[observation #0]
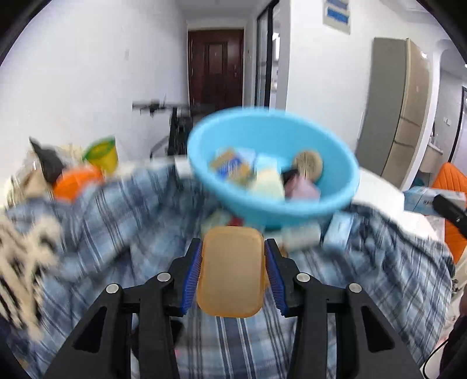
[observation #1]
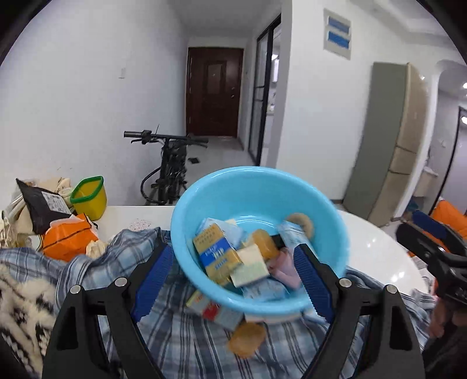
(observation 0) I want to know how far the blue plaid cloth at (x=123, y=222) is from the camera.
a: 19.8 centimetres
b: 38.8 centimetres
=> a
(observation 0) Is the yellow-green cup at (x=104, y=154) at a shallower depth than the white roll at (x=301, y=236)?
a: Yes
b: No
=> b
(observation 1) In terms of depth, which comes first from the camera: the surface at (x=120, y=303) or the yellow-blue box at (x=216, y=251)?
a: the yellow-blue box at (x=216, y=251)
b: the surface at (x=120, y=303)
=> b
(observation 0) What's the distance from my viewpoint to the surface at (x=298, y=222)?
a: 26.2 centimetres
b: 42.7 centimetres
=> a
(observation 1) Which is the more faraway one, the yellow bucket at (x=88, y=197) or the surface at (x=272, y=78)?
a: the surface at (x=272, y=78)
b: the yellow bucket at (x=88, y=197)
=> a
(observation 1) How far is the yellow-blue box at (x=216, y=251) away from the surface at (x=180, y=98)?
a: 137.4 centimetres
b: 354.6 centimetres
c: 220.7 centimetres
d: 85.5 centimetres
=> b
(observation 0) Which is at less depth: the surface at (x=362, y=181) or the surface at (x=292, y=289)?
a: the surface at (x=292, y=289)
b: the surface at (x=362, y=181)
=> a
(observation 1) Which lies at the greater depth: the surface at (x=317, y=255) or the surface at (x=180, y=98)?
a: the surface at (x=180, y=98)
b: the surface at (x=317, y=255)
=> a
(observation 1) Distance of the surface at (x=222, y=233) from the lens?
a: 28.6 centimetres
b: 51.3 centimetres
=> a
